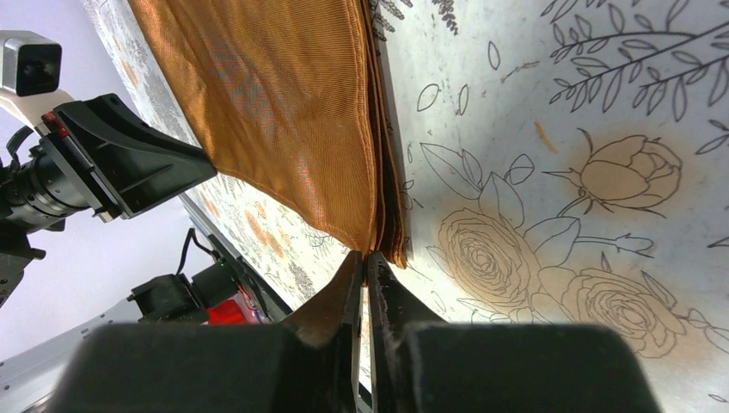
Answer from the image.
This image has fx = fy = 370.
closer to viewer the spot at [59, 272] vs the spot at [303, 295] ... spot at [303, 295]
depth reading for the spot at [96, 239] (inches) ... 29.2
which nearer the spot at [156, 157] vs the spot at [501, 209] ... spot at [501, 209]
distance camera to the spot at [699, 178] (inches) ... 2.7
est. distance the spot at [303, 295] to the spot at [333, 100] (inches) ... 9.8
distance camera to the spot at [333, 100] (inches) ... 5.6
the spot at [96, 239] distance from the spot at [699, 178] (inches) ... 35.8
